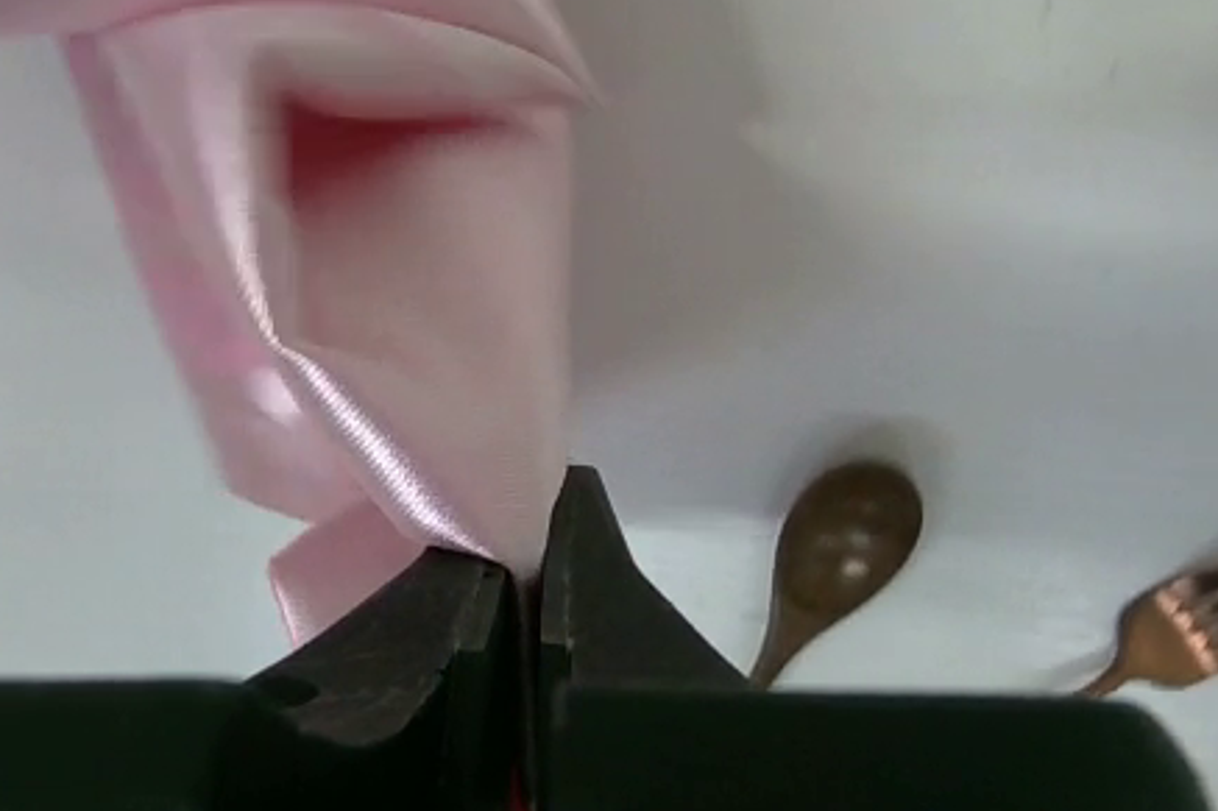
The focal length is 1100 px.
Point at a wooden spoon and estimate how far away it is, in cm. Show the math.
Pixel: (848, 536)
Opposite edges: (780, 531), (857, 607)
Span in pixels = sqrt((857 - 780)**2 + (607 - 531)**2) = 108 px
True span ~ 2.8 cm
Depth = focal length * true span / span in pixels = 1100 * 2.8 / 108 = 28.5 cm
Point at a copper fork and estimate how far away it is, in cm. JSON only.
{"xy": [1213, 620], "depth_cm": 27.3}
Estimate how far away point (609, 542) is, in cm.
11.3
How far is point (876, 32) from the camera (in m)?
0.267
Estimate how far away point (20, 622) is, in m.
0.370
